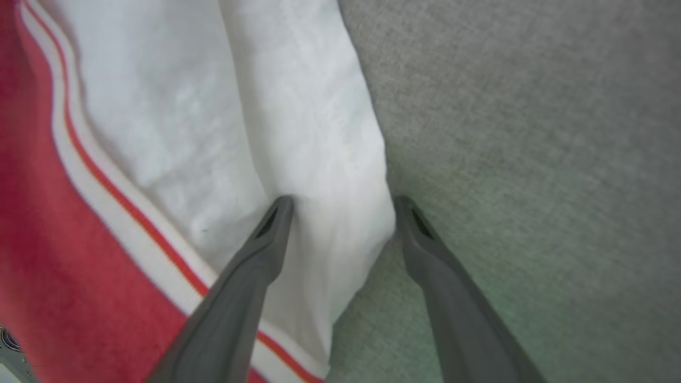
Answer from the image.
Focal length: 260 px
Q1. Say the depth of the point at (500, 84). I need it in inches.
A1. That's 3.2 in.

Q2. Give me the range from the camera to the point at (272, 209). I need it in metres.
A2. The depth is 0.095 m.

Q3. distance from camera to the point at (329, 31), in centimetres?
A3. Close to 8.7 cm.

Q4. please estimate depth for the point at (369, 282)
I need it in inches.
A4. The depth is 3.8 in.

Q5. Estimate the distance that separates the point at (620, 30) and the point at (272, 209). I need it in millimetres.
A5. They're about 127 mm apart.

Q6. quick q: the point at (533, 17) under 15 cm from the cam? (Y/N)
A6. Y

